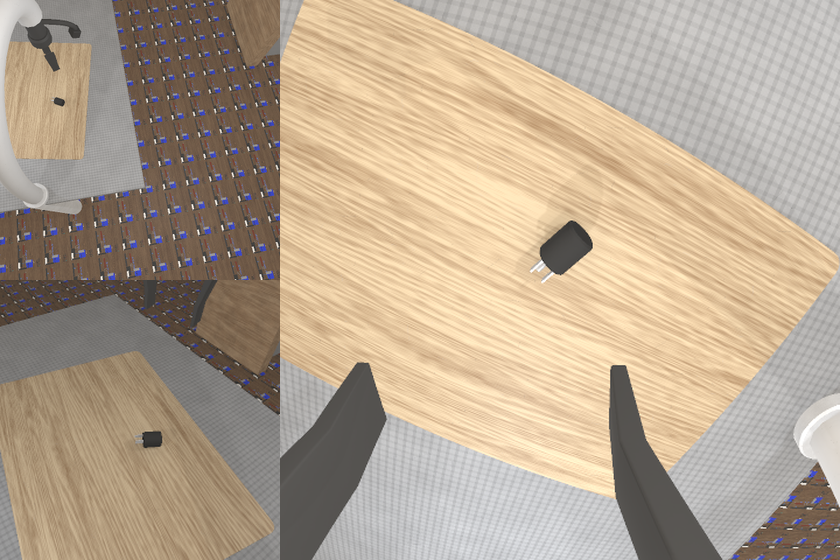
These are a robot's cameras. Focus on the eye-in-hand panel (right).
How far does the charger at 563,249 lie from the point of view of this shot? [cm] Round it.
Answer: Around 35 centimetres
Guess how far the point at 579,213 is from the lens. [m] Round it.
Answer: Around 0.37 metres
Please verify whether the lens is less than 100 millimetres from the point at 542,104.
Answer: No
